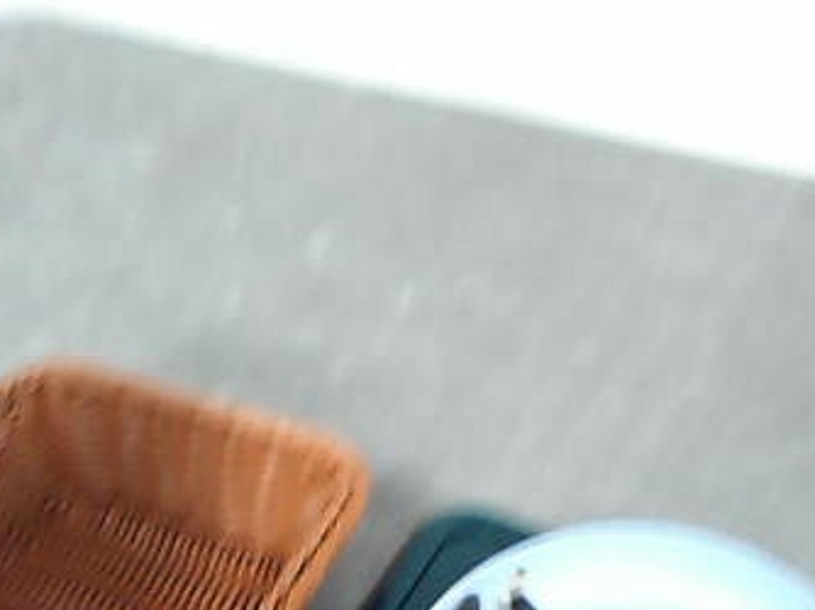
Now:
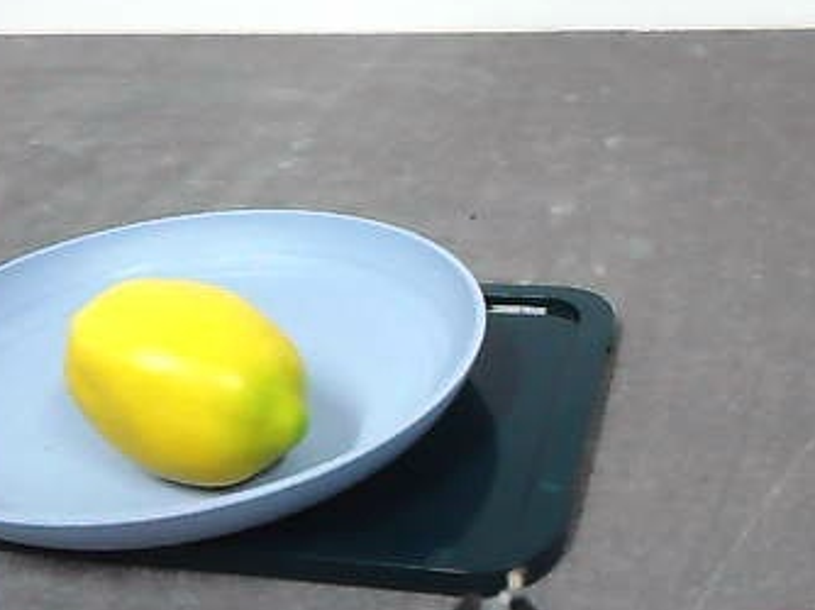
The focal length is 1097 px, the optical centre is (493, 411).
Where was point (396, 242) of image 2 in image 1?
out of view
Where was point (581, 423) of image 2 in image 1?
out of view
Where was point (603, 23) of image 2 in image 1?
out of view
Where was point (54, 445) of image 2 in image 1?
out of view
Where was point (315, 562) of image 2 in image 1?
out of view
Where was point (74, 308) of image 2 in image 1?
out of view
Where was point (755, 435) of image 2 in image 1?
out of view
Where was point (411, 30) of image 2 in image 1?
out of view
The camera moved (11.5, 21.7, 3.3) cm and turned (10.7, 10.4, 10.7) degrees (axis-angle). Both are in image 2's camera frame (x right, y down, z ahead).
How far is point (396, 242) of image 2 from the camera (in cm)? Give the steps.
In image 1: out of view, so can't triangulate
Estimated depth ≈ 41.3 cm
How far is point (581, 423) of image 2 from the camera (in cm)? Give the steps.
In image 1: out of view, so can't triangulate
Estimated depth ≈ 35.0 cm
